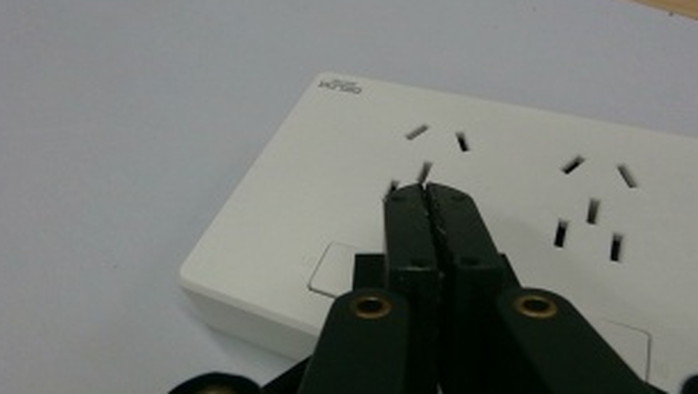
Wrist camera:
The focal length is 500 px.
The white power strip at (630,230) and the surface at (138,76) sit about 20.3 centimetres from each other.
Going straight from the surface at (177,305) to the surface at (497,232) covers 9.3 centimetres.
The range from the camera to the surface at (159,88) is 21.8 centimetres.
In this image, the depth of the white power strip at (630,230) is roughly 11.4 centimetres.
